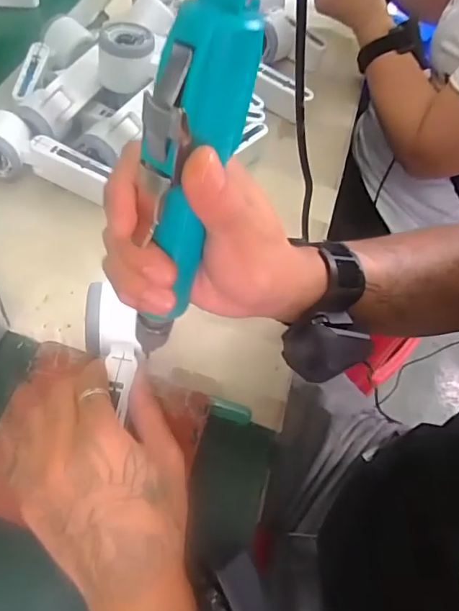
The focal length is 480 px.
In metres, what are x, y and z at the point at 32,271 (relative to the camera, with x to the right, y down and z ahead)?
(-0.200, -0.034, 0.447)

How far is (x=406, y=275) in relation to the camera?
0.368 meters

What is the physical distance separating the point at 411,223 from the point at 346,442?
35.6cm

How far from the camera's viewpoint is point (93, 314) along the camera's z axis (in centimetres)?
36.8

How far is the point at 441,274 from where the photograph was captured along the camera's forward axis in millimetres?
381

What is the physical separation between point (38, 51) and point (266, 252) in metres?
0.486

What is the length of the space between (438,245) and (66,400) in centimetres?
29.7

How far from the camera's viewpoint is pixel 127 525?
259 millimetres

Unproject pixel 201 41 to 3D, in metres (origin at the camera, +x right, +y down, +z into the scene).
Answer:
(-0.013, -0.095, 0.169)

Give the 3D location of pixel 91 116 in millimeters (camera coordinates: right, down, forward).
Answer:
(-164, -216, 522)

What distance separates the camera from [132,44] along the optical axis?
0.483m

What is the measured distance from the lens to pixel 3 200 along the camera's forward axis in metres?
0.484

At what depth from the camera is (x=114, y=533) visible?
0.257 meters

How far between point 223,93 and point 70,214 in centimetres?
35.3

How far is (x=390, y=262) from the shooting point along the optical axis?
1.197 ft

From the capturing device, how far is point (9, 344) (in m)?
0.397

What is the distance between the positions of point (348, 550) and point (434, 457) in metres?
0.117

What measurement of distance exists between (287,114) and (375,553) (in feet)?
1.609
